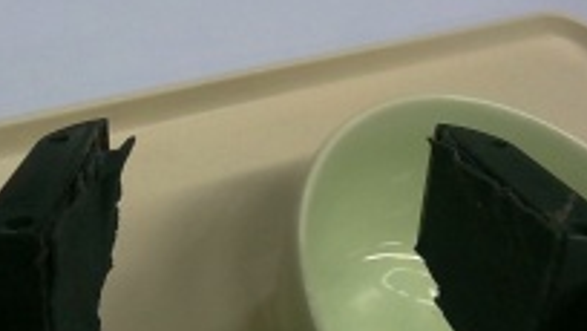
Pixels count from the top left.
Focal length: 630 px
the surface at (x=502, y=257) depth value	0.087 meters.
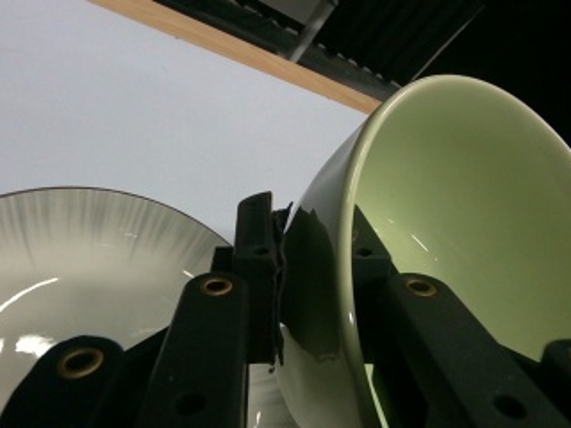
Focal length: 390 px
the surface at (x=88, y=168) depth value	0.226 meters.
